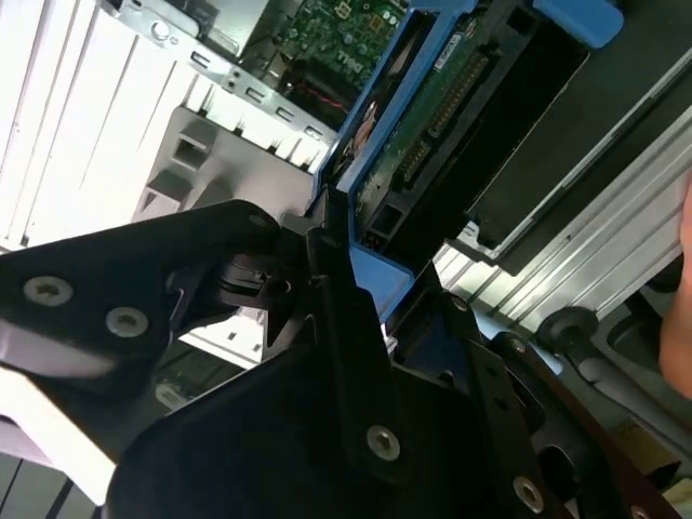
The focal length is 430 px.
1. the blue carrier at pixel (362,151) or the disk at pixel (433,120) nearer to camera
The disk
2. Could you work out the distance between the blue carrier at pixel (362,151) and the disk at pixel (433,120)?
1.8 inches
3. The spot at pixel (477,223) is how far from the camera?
12.8 inches
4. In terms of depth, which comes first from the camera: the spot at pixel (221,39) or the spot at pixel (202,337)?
The spot at pixel (221,39)
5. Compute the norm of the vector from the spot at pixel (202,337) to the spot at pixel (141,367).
22.4 inches
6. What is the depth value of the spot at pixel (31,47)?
16.1 inches
